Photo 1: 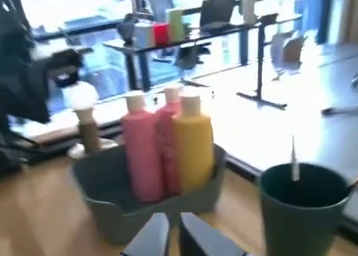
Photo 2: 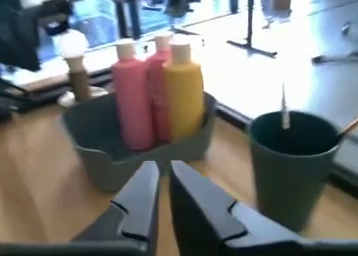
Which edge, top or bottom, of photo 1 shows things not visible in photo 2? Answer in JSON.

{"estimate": "top"}

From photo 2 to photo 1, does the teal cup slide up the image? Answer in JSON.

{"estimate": "no"}

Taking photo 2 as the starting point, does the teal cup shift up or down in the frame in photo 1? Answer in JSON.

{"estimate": "down"}

